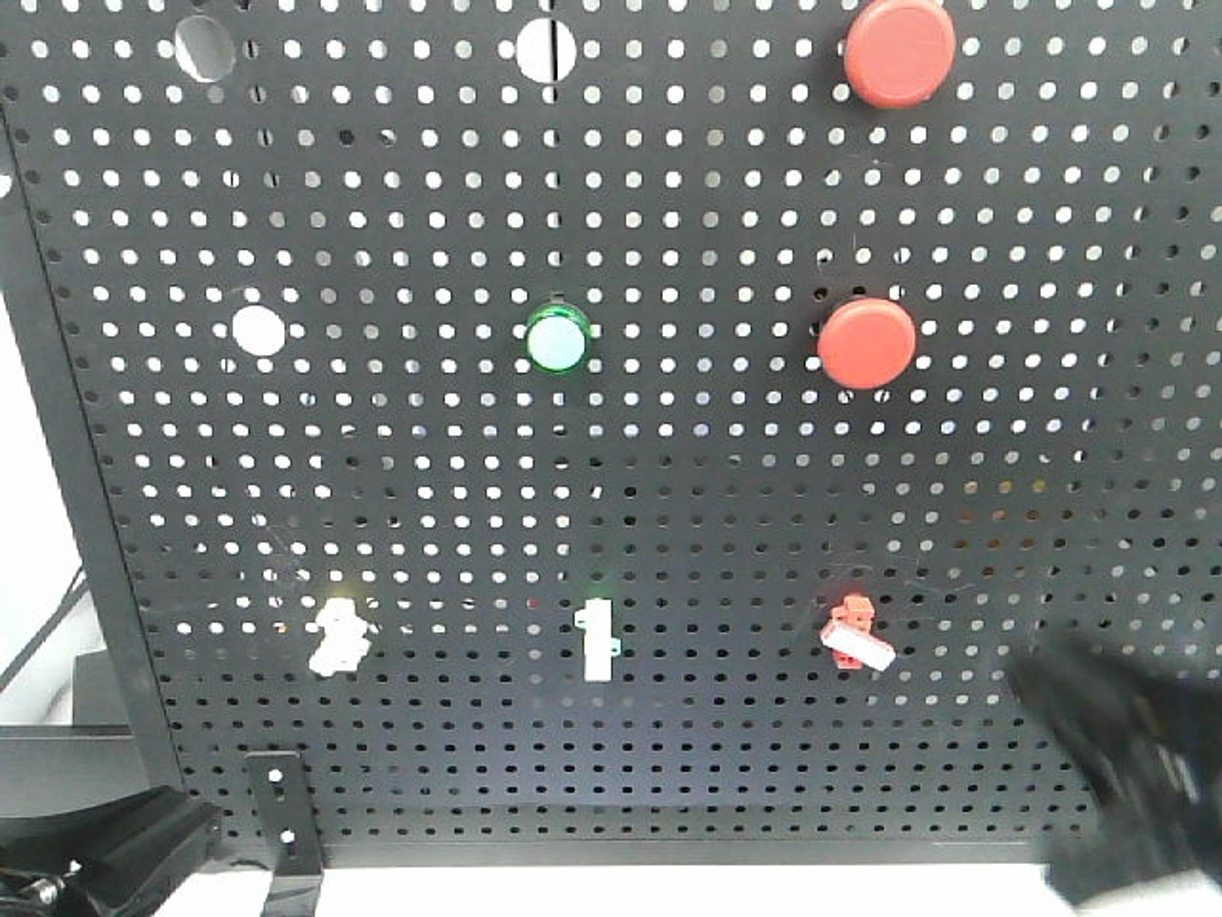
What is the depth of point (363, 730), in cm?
50.3
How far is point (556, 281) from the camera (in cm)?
39.0
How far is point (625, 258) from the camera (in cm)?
38.7
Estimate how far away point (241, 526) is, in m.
0.448
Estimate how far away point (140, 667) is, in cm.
48.4
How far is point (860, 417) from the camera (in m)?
0.418
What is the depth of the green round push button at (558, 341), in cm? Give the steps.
Opposite edges: (524, 341), (592, 341)
Physical span ~ 3.0 cm
Apparent span = 592 - 524 = 68 px
Focal length ~ 940 px
Depth = focal length * physical span / apparent span = 940 * 3.0 / 68 = 41.5 cm
